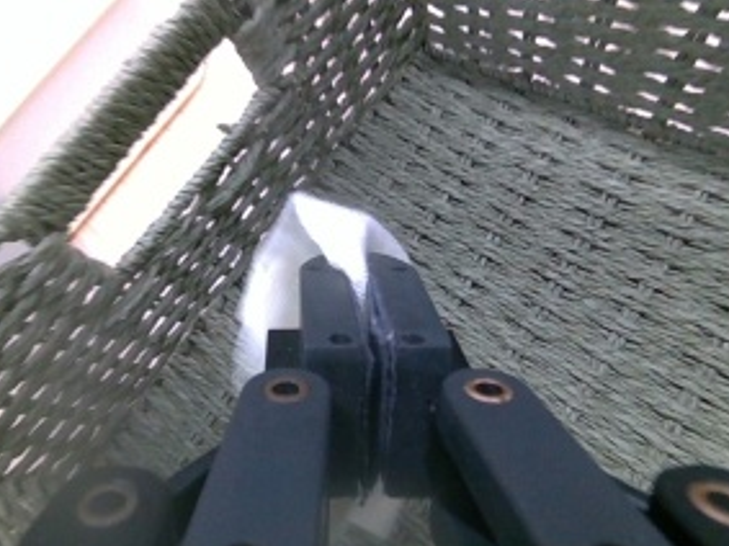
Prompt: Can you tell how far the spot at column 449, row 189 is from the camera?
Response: Around 23.6 cm.

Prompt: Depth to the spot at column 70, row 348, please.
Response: Around 17.6 cm.

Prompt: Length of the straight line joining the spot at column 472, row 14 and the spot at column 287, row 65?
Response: Around 8.6 cm.

